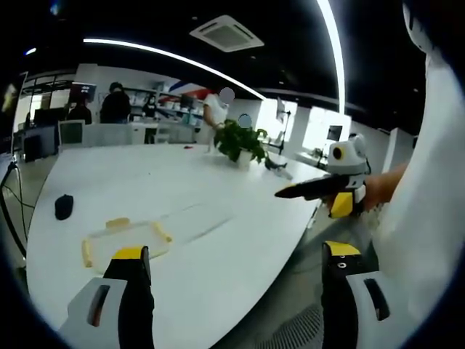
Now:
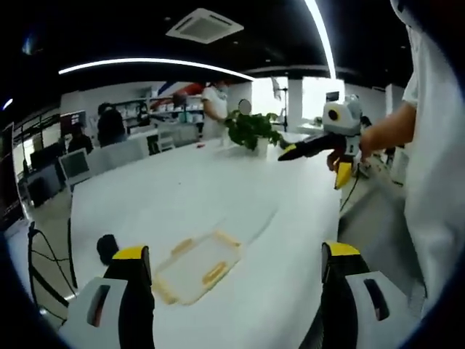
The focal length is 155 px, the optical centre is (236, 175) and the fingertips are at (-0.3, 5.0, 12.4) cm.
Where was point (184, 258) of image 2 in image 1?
[117, 235]
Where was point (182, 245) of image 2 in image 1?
[118, 221]
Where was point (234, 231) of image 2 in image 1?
[172, 227]
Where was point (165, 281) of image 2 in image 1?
[91, 247]
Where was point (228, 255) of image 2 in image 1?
[156, 246]
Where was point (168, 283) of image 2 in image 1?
[92, 250]
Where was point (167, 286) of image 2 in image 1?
[91, 251]
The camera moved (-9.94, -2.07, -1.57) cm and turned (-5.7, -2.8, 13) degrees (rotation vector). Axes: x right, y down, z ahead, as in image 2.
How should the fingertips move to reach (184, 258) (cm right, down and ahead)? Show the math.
Same point in image 1: (117, 235)
Lens distortion: too large to triangulate
Depth by eye ≈ 28.2 cm
Right of the camera ≈ -11.1 cm
Down from the camera ≈ 17.8 cm
Offset = (right, down, depth) - fingertips = (-11.1, 17.8, 28.2) - (-0.3, 5.0, 12.4) = (-10.8, 12.8, 15.8) cm
Is that point where the fingertips would close? no
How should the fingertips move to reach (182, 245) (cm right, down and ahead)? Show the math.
Same point in image 1: (118, 221)
Lens distortion: too large to triangulate
Depth by eye ≈ 28.4 cm
Right of the camera ≈ -11.2 cm
Down from the camera ≈ 14.6 cm
Offset = (right, down, depth) - fingertips = (-11.2, 14.6, 28.4) - (-0.3, 5.0, 12.4) = (-10.9, 9.6, 16.0) cm
Is that point where the fingertips would close? no
